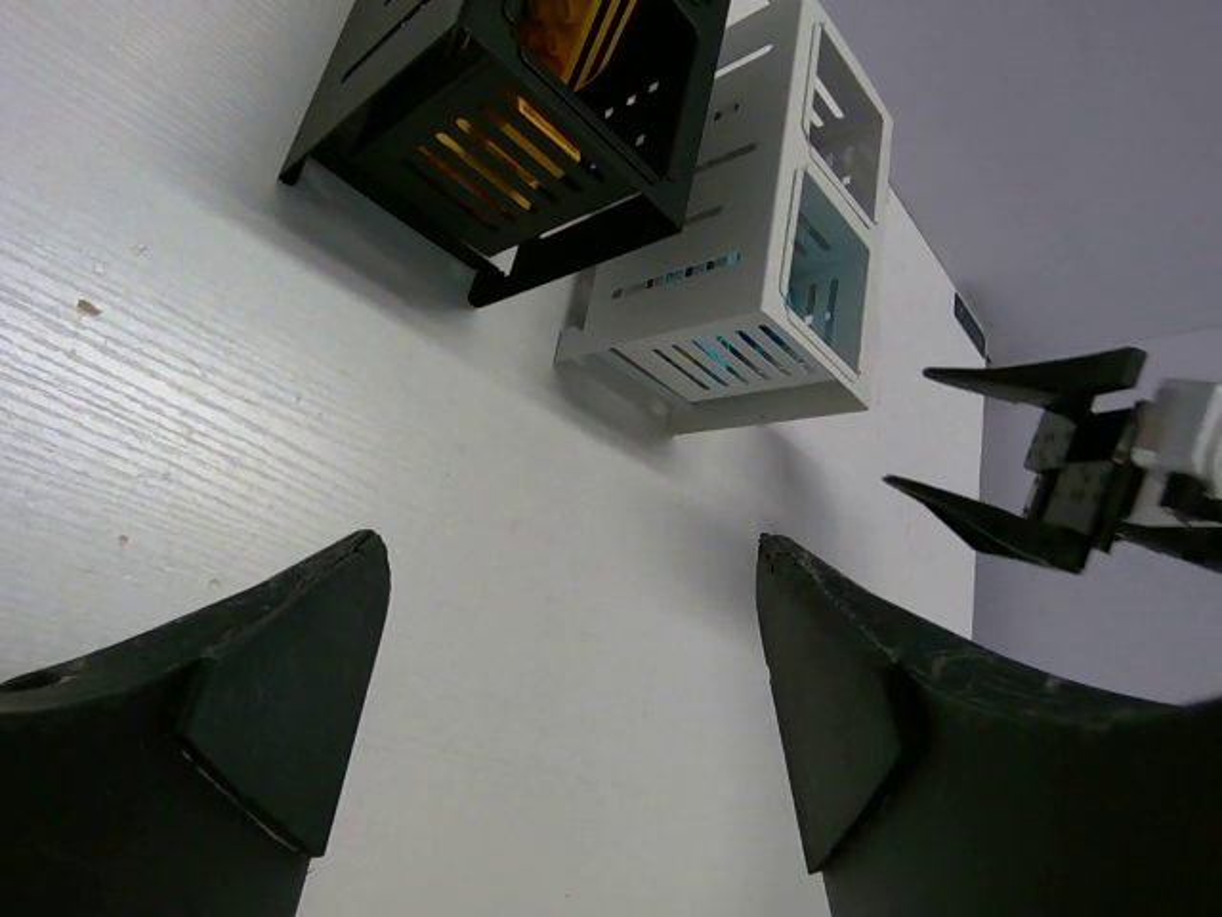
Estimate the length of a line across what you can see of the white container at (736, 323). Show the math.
True span ≈ 22.3 cm
Edges: (679, 433), (870, 87)
Span in pixels = √((870 - 679)² + (433 - 87)²) = 395 px
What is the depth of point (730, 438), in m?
0.521
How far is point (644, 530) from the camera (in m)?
0.449
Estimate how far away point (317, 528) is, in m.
0.306
